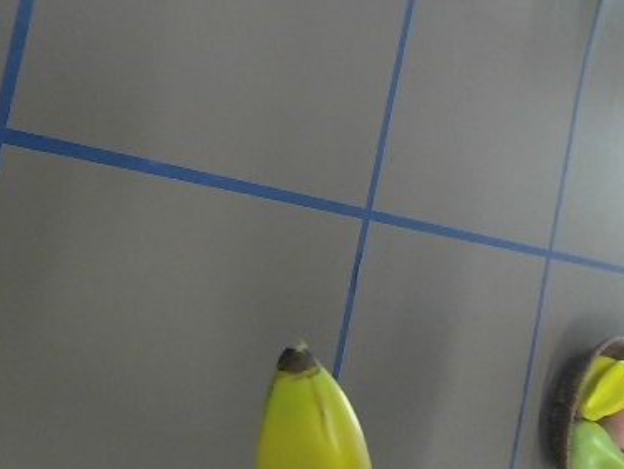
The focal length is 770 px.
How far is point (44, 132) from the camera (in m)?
0.507
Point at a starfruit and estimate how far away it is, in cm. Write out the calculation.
Position in the image: (609, 388)
Edge pixels: (595, 419), (623, 360)
Size in the image = √((623 − 595)² + (419 − 360)²) = 65 px
Actual size ≈ 8.7 cm
Depth = focal length × actual size / size in the image = 770 × 8.7 / 65 = 103.1 cm
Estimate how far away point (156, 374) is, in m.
0.586
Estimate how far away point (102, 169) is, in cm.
54.0
